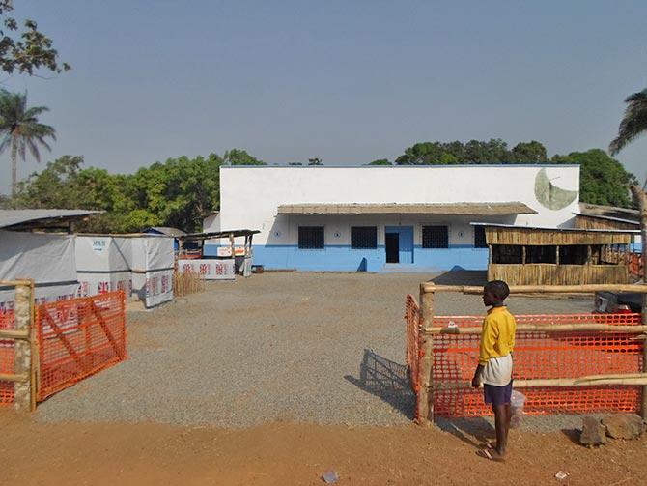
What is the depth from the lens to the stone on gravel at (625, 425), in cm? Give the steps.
Opposite edges: (603, 425), (645, 425)
Real size across the line of sight ~ 38.0 cm
Size in pixels = 645 - 603 = 42 px
Focal length ~ 510 px
Depth = focal length * real size / size in pixels = 510 * 38.0 / 42 = 461.4 cm
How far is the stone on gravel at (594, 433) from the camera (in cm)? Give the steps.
Opposite edges: (592, 416), (592, 446)
Real size across the line of sight ~ 27.4 cm
Size in pixels = 446 - 416 = 30 px
Depth = focal length * real size / size in pixels = 510 * 27.4 / 30 = 465.8 cm
